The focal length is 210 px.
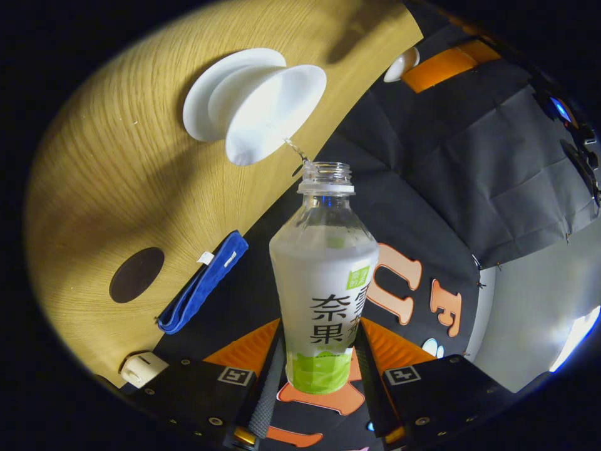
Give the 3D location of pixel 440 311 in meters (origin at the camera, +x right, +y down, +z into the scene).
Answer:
(0.560, 0.397, 0.593)

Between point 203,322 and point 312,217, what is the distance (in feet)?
1.540

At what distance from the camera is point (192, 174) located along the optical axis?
0.158 m

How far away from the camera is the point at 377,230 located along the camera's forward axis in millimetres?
655

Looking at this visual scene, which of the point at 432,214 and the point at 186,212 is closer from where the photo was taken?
the point at 186,212

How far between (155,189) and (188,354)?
0.470 meters

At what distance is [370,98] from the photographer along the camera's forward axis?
612 millimetres

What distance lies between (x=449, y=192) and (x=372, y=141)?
456 mm

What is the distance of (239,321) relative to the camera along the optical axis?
1.372 ft

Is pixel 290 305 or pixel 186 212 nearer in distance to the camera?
pixel 290 305

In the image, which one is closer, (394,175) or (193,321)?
(193,321)

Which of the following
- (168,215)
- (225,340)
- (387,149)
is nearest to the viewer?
(168,215)

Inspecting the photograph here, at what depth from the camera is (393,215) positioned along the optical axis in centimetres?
71.4

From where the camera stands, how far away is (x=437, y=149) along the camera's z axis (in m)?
0.638

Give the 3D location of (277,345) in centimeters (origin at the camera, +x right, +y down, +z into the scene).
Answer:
(-1.5, 7.9, 9.7)

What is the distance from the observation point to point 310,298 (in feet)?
0.296

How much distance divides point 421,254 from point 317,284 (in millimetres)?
763

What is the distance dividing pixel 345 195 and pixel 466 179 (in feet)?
3.058

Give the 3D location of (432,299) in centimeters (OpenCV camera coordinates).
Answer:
(50.9, 32.8, 60.3)

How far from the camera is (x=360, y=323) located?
11.9 centimetres

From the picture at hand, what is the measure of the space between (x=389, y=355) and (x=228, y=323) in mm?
443

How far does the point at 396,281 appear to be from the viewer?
1.921 feet

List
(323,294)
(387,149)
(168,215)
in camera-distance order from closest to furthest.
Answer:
1. (323,294)
2. (168,215)
3. (387,149)
